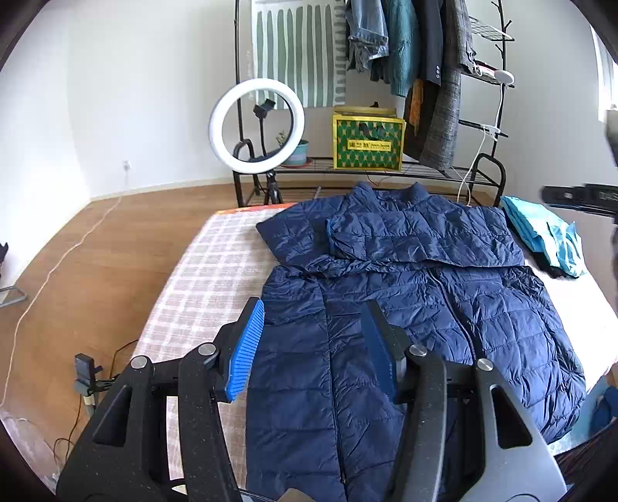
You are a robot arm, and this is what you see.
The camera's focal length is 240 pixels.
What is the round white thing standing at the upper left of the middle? A ring light
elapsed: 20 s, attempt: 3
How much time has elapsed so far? So far, 20 seconds have elapsed.
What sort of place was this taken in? It looks like a room with white walls and a wood-look floor, with a clothes rack against the wall.
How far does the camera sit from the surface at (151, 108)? 127.5 cm
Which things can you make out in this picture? There's a dark blue quilted coat, a ring light, a green and yellow box, a rack with hanging clothes, a folded light blue item and black gripper fingers with blue pads.
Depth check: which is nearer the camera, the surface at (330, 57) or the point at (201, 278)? The point at (201, 278)
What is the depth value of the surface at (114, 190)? 166.9 cm
